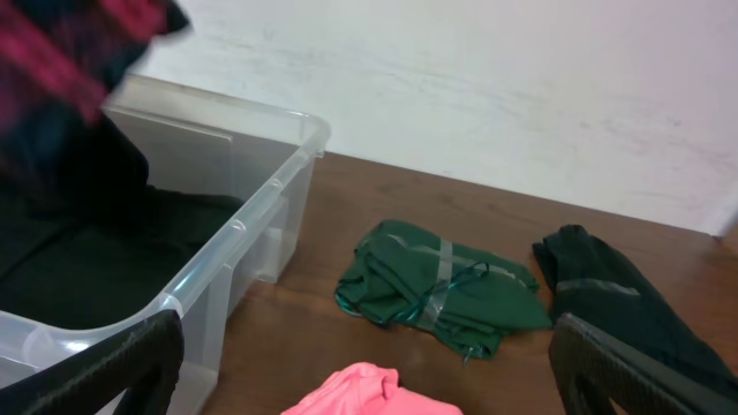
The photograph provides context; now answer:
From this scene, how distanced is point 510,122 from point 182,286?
1.760ft

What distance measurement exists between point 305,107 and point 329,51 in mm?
95

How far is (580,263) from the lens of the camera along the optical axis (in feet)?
1.300

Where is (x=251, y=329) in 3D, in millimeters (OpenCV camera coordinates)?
(-91, 98, 298)

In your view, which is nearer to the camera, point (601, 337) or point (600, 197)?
point (601, 337)

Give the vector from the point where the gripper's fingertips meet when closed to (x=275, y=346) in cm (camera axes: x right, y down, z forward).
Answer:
(-7.0, 7.4, 19.3)

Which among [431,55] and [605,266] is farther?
[431,55]

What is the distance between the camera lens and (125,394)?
0.083 m

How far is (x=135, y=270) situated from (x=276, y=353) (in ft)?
0.468

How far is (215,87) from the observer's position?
0.592m

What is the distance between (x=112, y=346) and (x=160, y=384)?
20 mm

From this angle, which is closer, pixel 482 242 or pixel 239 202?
pixel 239 202

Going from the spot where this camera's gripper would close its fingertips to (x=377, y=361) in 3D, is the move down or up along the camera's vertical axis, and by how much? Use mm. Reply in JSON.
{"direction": "down", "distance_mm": 88}

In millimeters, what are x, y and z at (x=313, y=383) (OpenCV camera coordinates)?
(-38, 127, 268)

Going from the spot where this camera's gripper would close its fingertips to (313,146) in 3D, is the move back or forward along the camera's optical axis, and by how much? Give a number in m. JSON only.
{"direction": "forward", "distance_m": 0.197}

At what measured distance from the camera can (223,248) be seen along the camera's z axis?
0.579 feet

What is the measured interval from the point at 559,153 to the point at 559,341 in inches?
22.31

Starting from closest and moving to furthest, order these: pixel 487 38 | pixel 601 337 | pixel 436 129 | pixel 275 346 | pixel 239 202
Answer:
pixel 601 337 < pixel 275 346 < pixel 239 202 < pixel 487 38 < pixel 436 129

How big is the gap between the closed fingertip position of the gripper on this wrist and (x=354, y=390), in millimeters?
160

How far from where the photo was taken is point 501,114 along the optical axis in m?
0.565

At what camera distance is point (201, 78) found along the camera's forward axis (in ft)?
1.932

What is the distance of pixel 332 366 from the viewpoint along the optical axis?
0.284 m

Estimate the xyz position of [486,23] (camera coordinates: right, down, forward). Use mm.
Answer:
(165, -249, 509)

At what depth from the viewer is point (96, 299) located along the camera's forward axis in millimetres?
284

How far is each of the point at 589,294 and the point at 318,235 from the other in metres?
0.283

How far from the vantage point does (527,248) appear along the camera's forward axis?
480 mm

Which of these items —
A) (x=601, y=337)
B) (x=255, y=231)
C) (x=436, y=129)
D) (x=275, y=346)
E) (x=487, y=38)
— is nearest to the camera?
(x=601, y=337)
